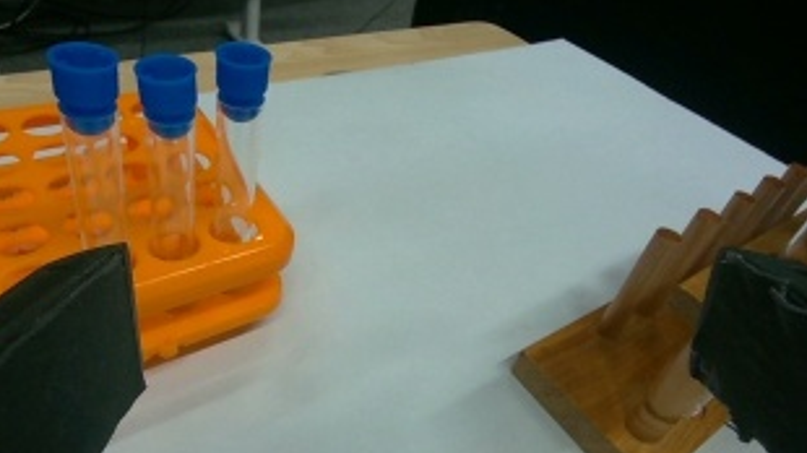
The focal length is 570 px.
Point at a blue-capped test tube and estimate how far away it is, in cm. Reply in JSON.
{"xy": [84, 63], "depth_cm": 14.2}
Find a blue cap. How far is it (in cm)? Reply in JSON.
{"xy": [165, 68], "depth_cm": 15.6}
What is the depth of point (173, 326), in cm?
20.4
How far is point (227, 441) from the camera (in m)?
0.200
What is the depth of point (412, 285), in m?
0.274
